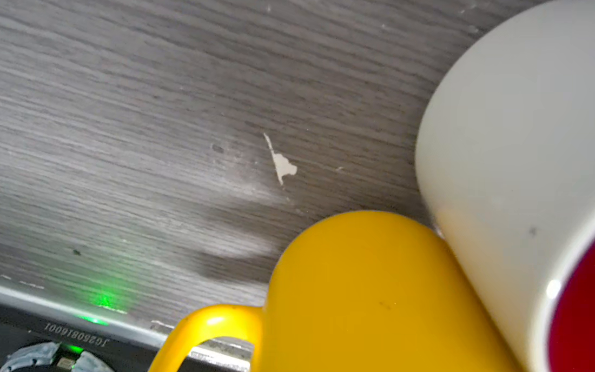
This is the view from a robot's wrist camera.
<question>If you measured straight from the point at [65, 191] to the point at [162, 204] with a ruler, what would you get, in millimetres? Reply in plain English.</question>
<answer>The 3D distance between the point at [65, 191] and the point at [162, 204] comes to 43 millimetres.</answer>
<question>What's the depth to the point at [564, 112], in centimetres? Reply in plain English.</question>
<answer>The distance between the lens and the point at [564, 112] is 7.2 centimetres.</answer>
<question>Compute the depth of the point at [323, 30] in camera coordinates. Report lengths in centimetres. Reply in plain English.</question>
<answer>In camera coordinates, the point at [323, 30] has a depth of 12.4 centimetres.</answer>
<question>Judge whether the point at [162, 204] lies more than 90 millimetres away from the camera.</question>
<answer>Yes.</answer>
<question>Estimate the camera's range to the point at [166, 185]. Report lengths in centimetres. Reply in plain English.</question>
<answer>The point at [166, 185] appears at a camera distance of 14.7 centimetres.</answer>
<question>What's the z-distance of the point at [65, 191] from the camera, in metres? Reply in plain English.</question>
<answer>The camera sees the point at [65, 191] at a depth of 0.147 metres.</answer>
